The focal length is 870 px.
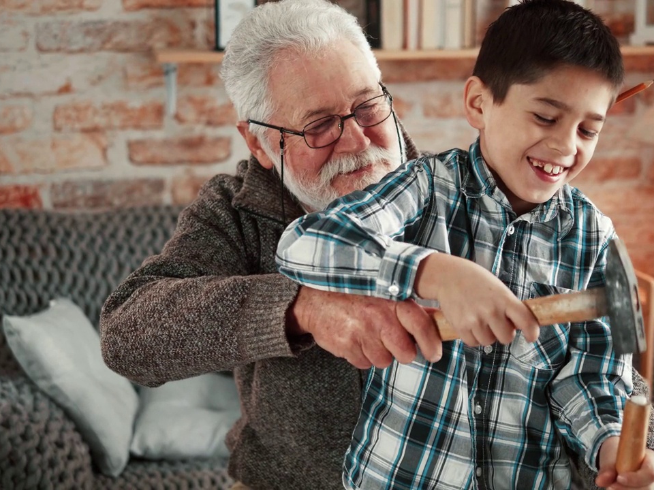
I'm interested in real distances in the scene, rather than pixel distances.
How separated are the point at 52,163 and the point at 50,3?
20.0 inches

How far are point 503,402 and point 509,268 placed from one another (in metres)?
0.18

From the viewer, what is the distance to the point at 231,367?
1.29 m

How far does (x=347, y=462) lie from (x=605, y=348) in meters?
0.39

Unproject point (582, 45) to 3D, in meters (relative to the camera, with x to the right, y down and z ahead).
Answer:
(0.31, -0.25, 1.06)

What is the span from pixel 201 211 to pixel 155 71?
1502 millimetres

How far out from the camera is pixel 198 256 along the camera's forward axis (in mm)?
1437

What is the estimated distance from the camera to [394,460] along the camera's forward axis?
3.81ft

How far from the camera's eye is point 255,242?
153 cm

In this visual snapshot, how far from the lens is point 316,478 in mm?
1482

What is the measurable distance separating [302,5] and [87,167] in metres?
1.54

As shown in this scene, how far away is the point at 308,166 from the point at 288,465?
51 cm

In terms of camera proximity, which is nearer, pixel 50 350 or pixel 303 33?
pixel 303 33

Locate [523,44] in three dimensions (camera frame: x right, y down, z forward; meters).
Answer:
(0.25, -0.25, 1.09)

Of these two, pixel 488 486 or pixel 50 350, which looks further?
pixel 50 350

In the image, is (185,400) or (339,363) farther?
(185,400)

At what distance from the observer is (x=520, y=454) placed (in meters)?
1.17

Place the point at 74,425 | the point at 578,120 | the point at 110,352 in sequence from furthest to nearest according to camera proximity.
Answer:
1. the point at 74,425
2. the point at 110,352
3. the point at 578,120

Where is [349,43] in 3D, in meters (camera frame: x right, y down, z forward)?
(0.04, -0.35, 1.53)

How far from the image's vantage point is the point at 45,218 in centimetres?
264

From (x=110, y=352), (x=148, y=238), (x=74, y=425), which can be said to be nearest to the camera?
(x=110, y=352)

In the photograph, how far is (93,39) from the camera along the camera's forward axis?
2826 mm

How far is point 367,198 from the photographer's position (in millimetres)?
1057
